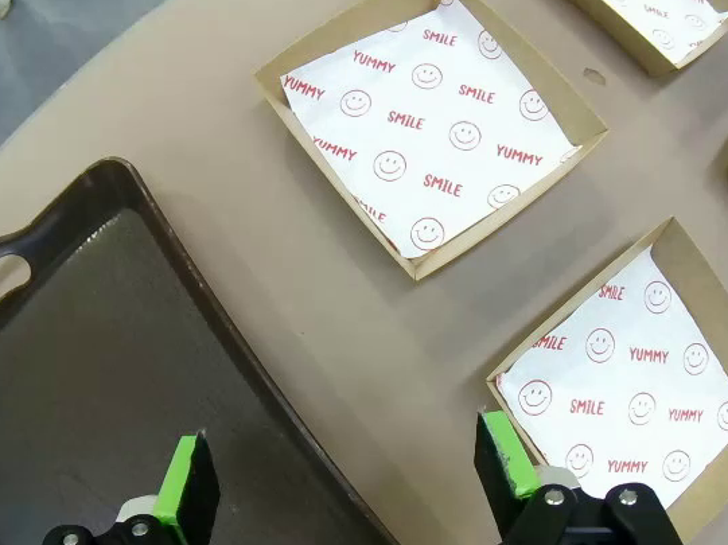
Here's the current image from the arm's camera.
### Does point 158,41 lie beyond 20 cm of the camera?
yes

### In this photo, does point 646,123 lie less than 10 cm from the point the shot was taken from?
no

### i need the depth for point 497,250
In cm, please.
25.5 cm

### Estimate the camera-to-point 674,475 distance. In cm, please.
21.9 cm

